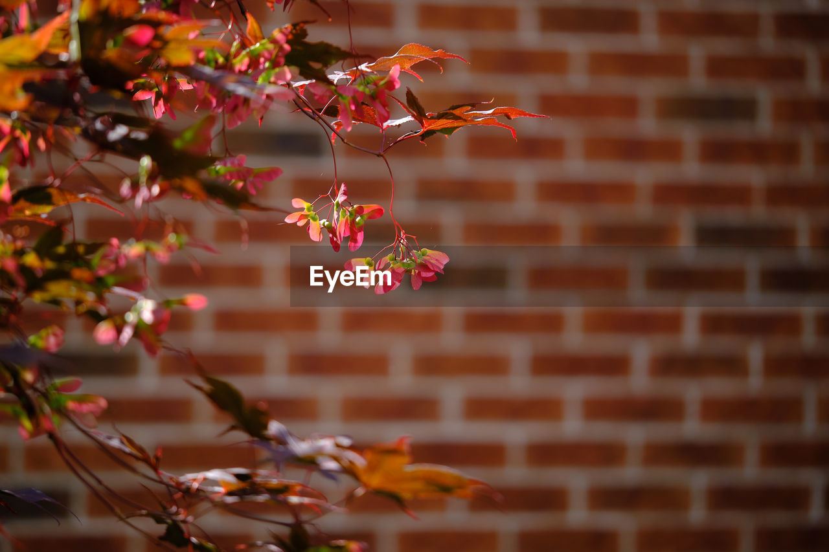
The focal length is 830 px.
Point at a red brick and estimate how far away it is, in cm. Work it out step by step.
Location: (693, 454)
Edges: (642, 454), (745, 455)
Span in the image = sqrt((745 - 642)^2 + (455 - 454)^2) = 103 px
True span: about 20.0 cm
Depth = focal length * true span / span in the image = 830 * 20.0 / 103 = 161.2 cm
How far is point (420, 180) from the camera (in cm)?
157.3
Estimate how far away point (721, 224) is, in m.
1.622
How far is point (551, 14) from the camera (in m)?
1.578
